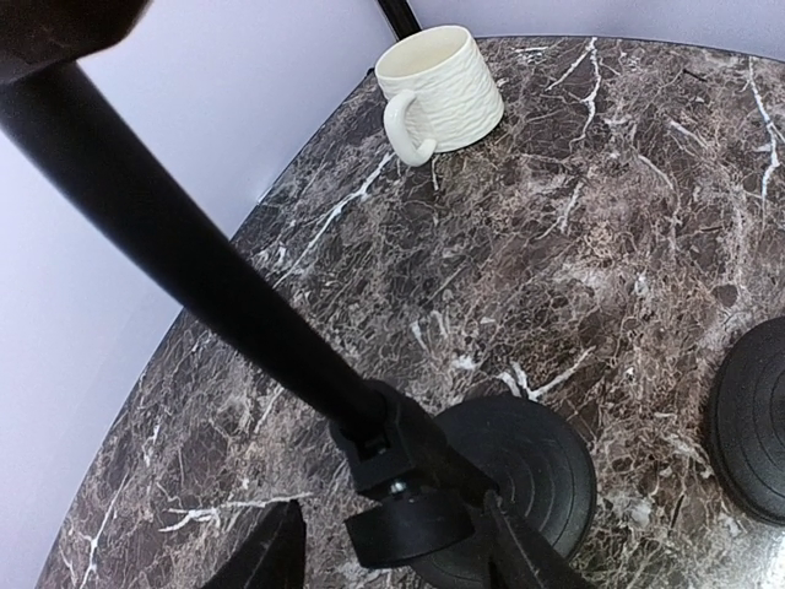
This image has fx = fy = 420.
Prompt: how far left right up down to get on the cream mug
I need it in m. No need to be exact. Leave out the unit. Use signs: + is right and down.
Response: +0.05, -0.10

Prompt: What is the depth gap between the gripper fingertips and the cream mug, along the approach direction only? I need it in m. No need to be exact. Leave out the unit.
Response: 0.29

